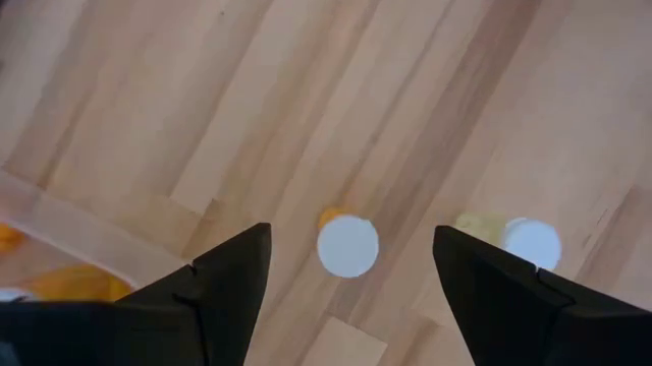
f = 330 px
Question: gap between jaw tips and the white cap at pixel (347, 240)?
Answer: roughly 2.8 cm

